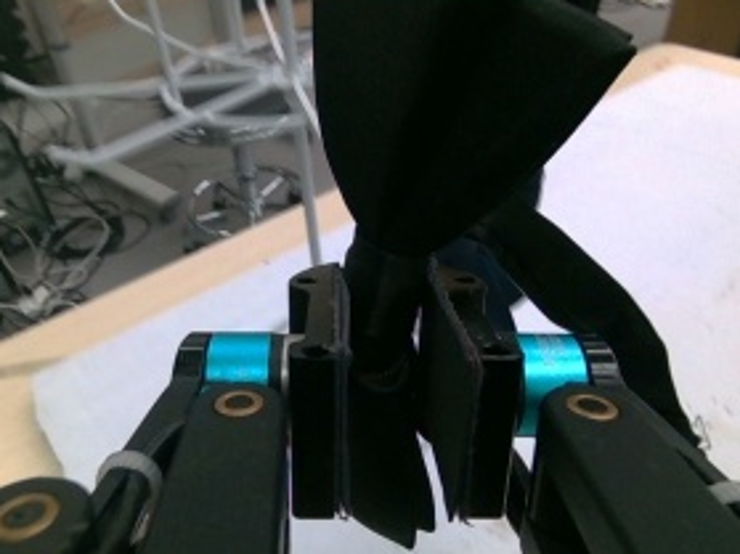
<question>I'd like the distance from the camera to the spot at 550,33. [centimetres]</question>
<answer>7.4</answer>
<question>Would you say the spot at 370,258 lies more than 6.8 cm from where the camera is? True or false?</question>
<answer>true</answer>
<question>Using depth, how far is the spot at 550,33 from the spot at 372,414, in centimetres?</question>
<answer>6.2</answer>
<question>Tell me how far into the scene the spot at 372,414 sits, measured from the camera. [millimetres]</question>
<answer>96</answer>
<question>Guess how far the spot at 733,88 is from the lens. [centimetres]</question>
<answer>67.5</answer>
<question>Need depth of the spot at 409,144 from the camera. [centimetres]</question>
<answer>8.4</answer>
